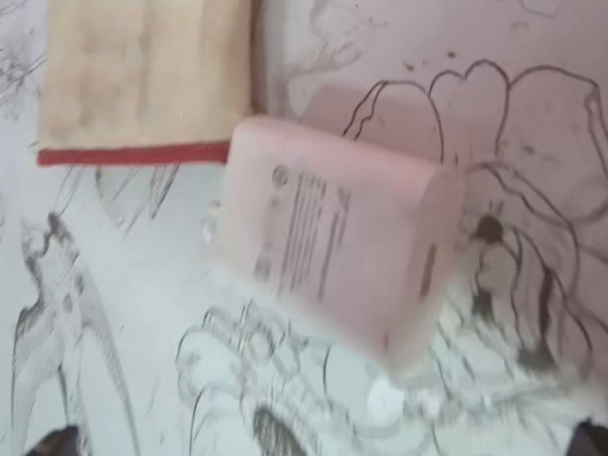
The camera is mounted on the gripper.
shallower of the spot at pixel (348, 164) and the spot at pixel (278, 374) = the spot at pixel (348, 164)
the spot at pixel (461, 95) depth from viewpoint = 0.14 metres
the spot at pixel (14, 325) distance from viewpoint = 0.29 metres
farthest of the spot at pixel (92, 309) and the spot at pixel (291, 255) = the spot at pixel (92, 309)
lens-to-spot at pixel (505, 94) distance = 0.13 metres
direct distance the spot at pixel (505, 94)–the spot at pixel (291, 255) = 0.06 metres
